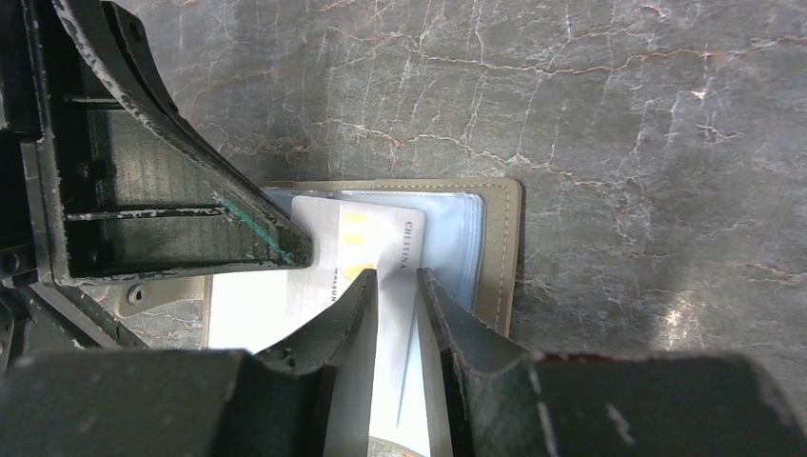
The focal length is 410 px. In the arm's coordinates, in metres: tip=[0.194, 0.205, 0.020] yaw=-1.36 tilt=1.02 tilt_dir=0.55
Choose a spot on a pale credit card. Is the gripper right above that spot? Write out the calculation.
Pale credit card: at (365, 235)
Where the gripper would land: (408, 276)
Offset right in the image ≈ -0.018 m
Offset up in the image ≈ 0.015 m
Image right, in the arm's axes = (cos(yaw), sin(yaw)) = (cos(-1.36), sin(-1.36)) = (0.209, -0.978)
Image up, in the arm's axes = (-sin(yaw), cos(yaw)) = (0.978, 0.209)
Move = offset right · image right + offset up · image up = -0.018 · (0.209, -0.978) + 0.015 · (0.978, 0.209) = (0.011, 0.021) m
Target = tip + move = (0.194, 0.205) + (0.011, 0.021) = (0.205, 0.226) m
Distance to move = √(0.011² + 0.021²) = 0.024 m
Lined up (within 0.02 m)? 0.024 ≥ 0.02, so no
